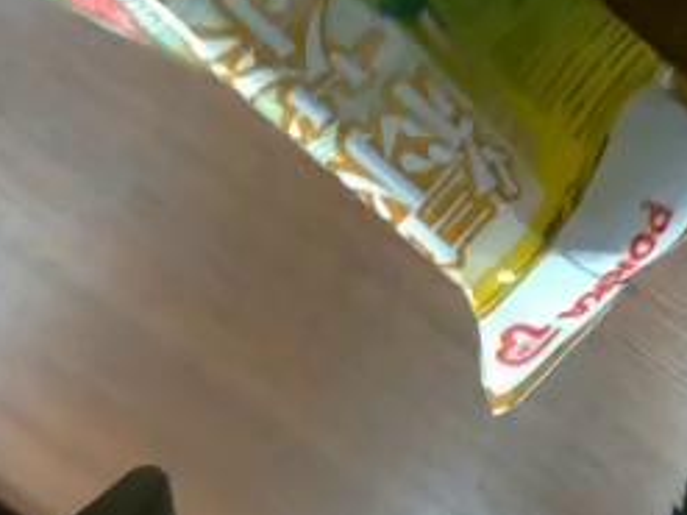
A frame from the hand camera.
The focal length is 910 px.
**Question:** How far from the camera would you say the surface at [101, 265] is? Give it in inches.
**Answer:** Approx. 10.1 inches

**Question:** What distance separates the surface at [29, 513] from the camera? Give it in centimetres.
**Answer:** Approx. 35.8 centimetres

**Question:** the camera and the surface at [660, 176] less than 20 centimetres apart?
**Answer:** Yes

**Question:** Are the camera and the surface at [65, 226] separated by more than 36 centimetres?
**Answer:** No

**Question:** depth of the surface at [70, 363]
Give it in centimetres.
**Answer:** Approx. 29.0 centimetres

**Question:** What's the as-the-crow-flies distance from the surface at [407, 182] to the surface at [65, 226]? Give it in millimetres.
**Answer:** Approx. 153 millimetres

